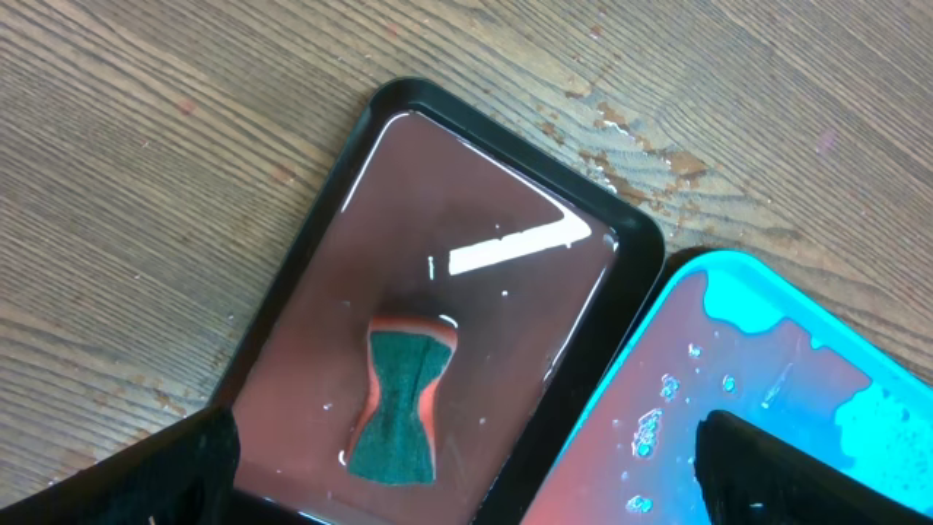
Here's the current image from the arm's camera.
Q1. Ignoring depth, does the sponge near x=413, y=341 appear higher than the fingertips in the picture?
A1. yes

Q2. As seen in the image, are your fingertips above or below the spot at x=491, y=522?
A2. above

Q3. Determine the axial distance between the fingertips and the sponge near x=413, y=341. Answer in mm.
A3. approximately 149 millimeters

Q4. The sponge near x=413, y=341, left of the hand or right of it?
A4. left

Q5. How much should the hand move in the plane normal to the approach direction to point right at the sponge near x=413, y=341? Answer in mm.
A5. 31 millimeters left, 85 millimeters down

